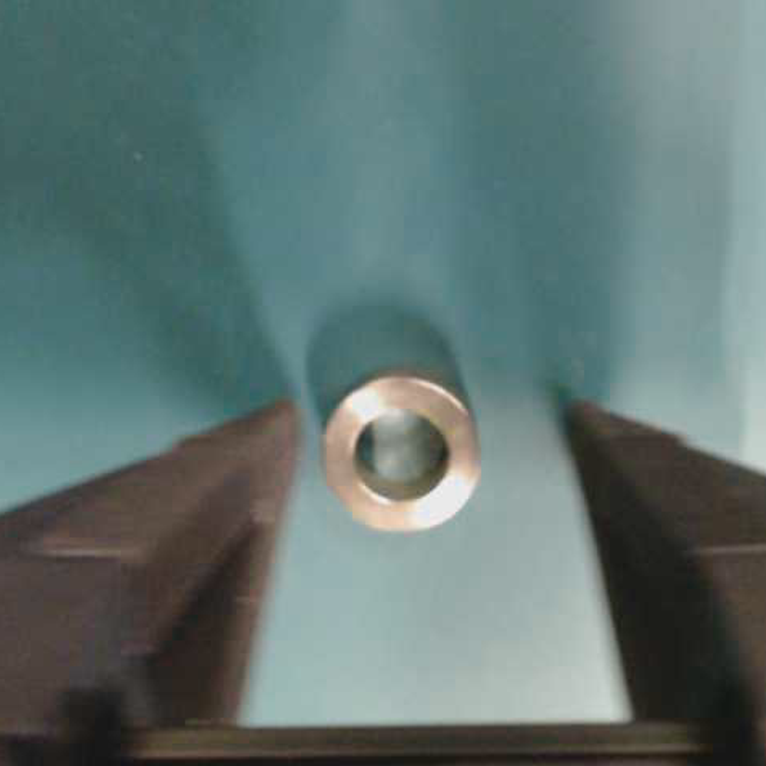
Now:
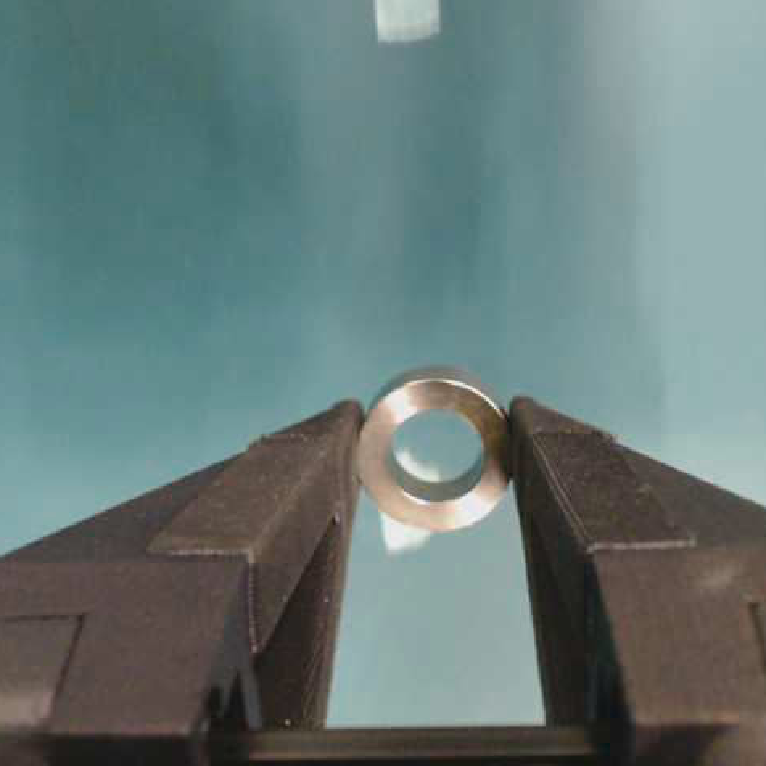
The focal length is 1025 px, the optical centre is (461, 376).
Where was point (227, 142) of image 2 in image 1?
[159, 41]
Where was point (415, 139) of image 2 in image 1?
[388, 37]
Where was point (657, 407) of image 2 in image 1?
[669, 359]
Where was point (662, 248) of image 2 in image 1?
[682, 172]
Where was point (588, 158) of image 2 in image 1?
[597, 61]
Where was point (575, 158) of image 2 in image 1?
[581, 61]
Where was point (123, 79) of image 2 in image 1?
out of view
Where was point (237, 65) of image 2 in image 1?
out of view
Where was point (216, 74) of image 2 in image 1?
out of view
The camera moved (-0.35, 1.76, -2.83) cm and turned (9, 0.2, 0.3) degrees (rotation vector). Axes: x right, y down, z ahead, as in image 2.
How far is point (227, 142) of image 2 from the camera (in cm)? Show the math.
Same point in image 1: (159, 41)
Lens distortion: small
Without the rotation = (159, 41) rotated by (-9, -0.2, -0.3) degrees = (165, 213)
Shift in y = 213 - 142 = 71 px
Pixels from centre = 213 - 376 = -163 px
Depth = (focal length * move down - pixels from centre * move ahead) / shift = (1025 * 1.76 - (-163) * (-2.83)) / 71 = (1804 - 461.29) / 71 = 1342.71 / 71 = 18.9 cm
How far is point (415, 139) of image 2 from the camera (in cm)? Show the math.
Same point in image 1: (388, 37)
Lens distortion: small
Without the rotation = (388, 37) rotated by (-9, -0.2, -0.3) degrees = (386, 208)
Shift in y = 208 - 139 = 69 px
Pixels from centre = 208 - 376 = -168 px
Depth = (focal length * move down - pixels from centre * move ahead) / shift = (1025 * 1.76 - (-168) * (-2.83)) / 69 = (1804 - 475.44) / 69 = 1328.56 / 69 = 19.3 cm
